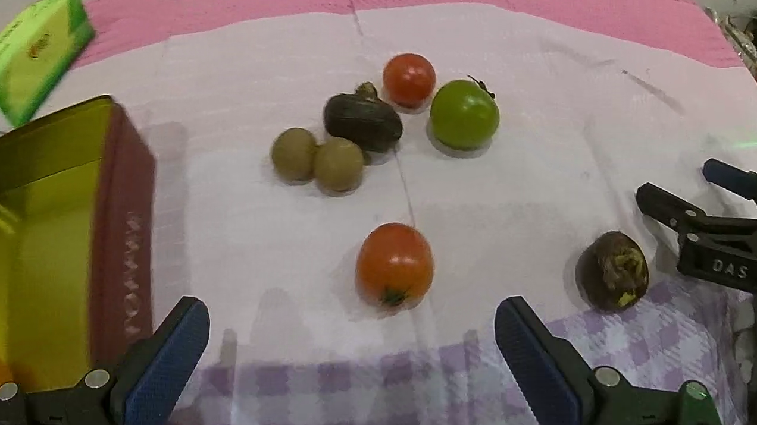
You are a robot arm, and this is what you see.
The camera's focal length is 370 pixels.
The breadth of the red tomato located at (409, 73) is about 30 millimeters.
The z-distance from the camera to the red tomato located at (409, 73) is 196 millimeters.
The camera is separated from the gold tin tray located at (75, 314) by 144 millimeters.
